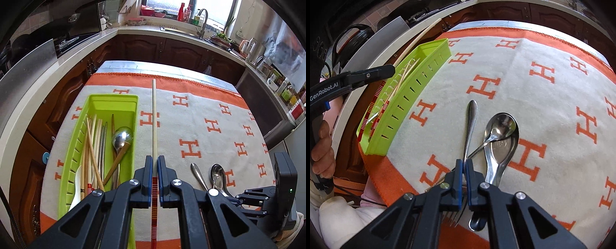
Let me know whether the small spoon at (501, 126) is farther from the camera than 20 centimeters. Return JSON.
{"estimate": false}
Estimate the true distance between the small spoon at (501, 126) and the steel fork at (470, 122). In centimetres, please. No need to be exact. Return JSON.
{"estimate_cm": 4}
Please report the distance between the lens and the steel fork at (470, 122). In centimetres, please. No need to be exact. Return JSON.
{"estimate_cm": 15}
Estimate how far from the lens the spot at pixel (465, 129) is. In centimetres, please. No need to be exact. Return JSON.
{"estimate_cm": 15}
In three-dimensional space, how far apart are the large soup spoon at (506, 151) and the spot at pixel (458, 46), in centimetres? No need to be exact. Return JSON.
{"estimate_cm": 29}
